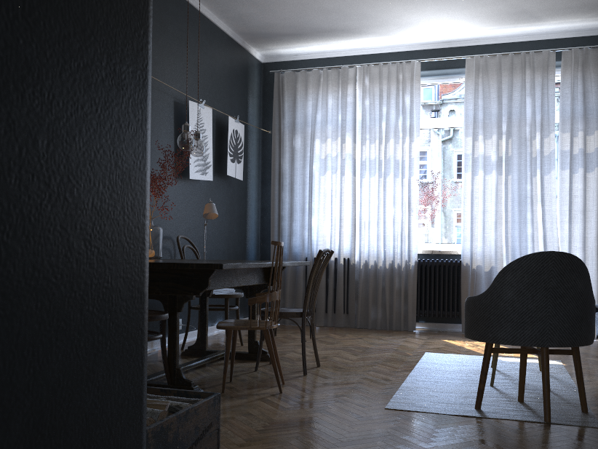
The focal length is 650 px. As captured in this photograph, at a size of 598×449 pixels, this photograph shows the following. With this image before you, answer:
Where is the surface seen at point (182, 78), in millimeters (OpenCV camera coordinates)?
(-993, -1248, 5557)

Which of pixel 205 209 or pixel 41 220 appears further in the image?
pixel 205 209

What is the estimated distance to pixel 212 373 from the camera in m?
4.10

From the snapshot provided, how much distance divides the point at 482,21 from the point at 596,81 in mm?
1222

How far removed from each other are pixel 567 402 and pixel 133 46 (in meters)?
3.02

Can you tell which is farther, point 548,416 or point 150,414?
point 548,416

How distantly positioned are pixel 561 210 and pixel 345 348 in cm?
259

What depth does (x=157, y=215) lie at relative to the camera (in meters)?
5.12

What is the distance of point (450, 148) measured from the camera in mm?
6980

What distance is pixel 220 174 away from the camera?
6.29m

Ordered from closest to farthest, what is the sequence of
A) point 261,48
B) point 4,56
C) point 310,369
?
point 4,56, point 310,369, point 261,48

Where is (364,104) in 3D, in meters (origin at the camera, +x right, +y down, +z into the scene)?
(0.69, -1.25, 6.84)

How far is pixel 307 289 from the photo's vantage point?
13.7 ft

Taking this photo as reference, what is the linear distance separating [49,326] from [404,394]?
276 centimetres

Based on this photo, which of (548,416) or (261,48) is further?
(261,48)

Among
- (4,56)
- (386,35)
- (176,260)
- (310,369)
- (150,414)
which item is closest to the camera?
(4,56)

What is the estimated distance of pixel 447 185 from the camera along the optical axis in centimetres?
697

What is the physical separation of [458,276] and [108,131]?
5765 mm

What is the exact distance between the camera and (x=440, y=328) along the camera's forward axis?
6.69 meters

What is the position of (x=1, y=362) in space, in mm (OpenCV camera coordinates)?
(-487, 225, 1035)

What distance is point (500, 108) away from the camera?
253 inches

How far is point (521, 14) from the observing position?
6049 mm

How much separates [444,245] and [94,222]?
5972 mm
